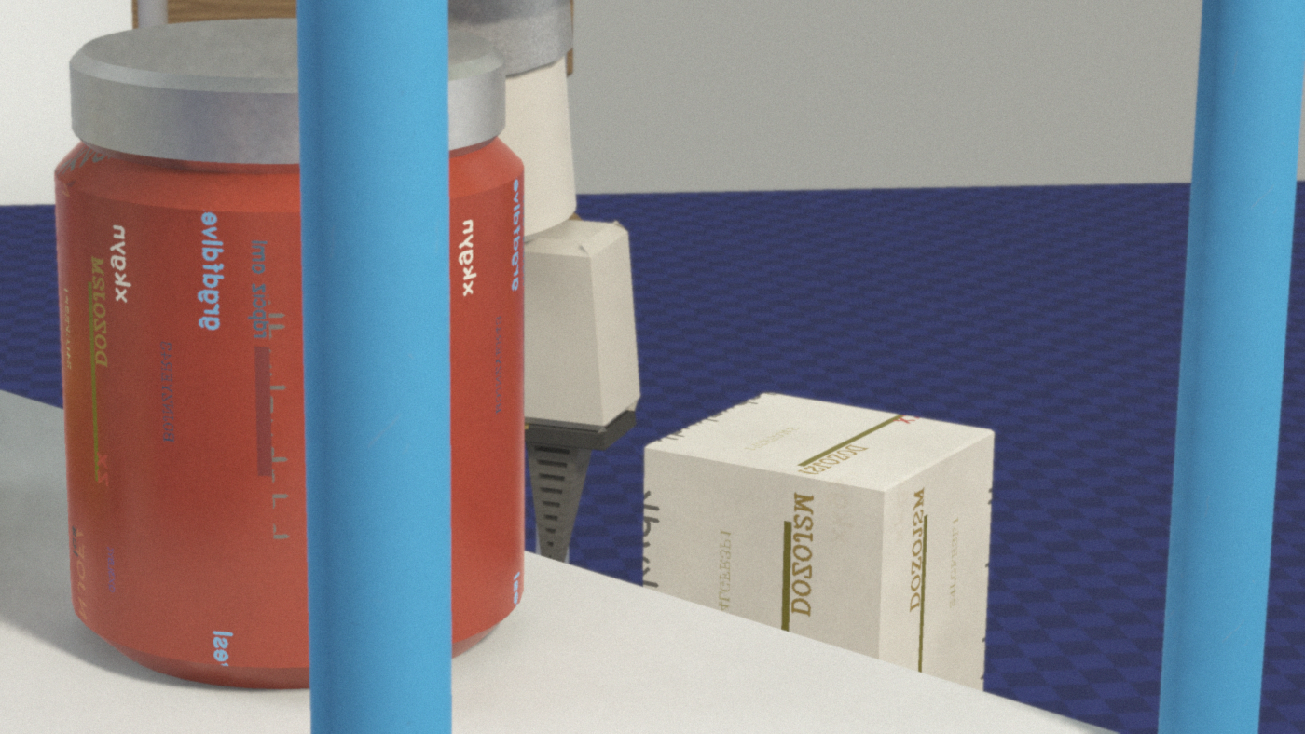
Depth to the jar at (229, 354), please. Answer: The jar at (229, 354) sits about 0.450 m away.
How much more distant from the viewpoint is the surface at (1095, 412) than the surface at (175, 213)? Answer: The surface at (1095, 412) sits 3.405 m further back.
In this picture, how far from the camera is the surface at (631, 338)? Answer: 0.903 m.
